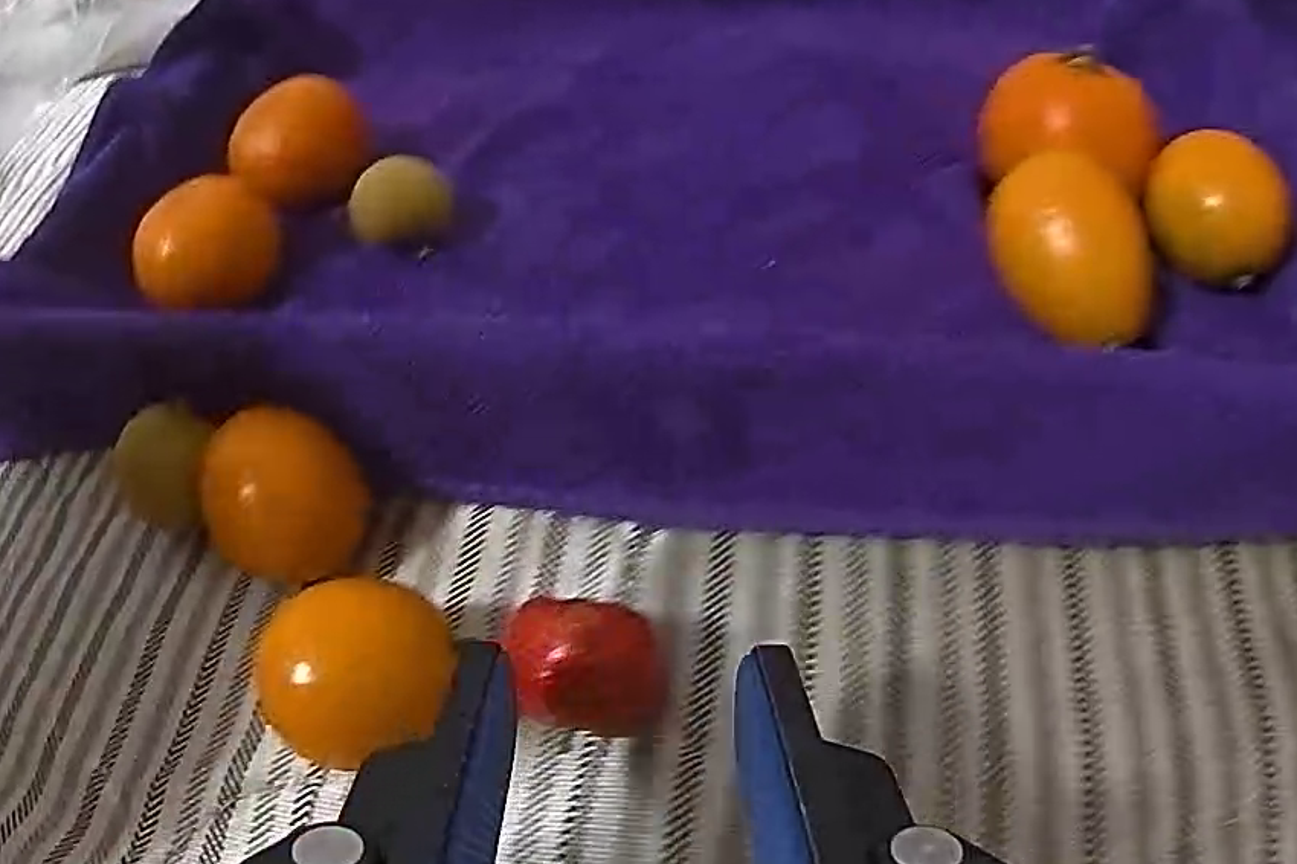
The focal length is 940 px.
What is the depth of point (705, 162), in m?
0.239
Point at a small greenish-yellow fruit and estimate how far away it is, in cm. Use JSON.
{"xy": [400, 200], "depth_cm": 22.2}
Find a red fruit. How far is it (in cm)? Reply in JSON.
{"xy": [586, 666], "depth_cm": 13.7}
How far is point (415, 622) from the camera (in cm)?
14.1
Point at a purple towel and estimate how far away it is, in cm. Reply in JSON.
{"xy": [728, 113], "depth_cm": 25.2}
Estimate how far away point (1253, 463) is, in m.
0.132
